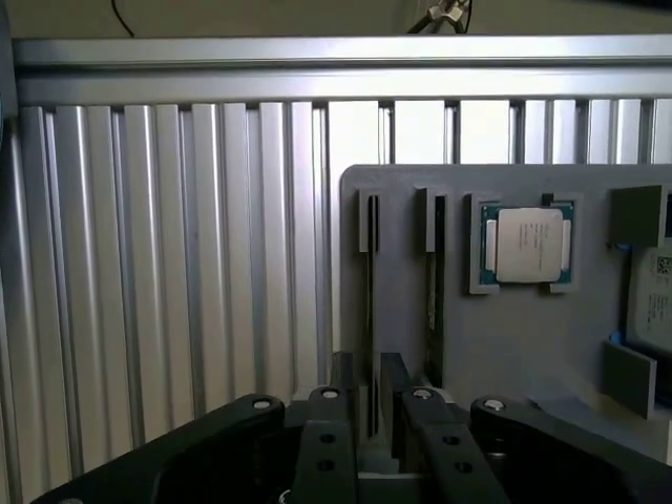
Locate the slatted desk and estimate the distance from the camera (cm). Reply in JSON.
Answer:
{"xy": [158, 263], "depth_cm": 25.3}

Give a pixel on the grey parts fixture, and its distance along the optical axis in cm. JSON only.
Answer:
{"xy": [525, 347], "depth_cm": 25.4}

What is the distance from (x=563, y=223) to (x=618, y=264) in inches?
2.03

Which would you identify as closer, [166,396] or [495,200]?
[495,200]

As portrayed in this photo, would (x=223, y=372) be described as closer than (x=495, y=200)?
No

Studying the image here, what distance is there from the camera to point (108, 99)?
0.797ft

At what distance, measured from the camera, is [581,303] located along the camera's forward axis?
9.93 inches

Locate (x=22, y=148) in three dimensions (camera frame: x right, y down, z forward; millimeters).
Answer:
(-187, -65, 244)

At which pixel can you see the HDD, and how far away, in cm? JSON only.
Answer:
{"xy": [657, 305], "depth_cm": 22.4}

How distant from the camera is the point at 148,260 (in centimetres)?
25.3

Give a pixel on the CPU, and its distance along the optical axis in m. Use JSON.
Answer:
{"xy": [525, 243], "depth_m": 0.234}

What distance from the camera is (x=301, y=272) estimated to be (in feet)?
0.84

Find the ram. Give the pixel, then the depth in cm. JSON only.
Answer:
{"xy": [369, 305], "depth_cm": 24.6}

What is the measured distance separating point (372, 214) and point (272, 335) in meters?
0.10

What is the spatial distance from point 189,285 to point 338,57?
0.539 ft

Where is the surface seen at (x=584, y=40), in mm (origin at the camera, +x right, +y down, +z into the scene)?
(151, -131, 247)

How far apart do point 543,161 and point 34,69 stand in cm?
30.9

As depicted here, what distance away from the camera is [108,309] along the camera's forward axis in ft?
0.83

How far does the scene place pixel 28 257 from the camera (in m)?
0.25

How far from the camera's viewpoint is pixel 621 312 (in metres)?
0.25

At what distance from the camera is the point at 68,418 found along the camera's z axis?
261 millimetres
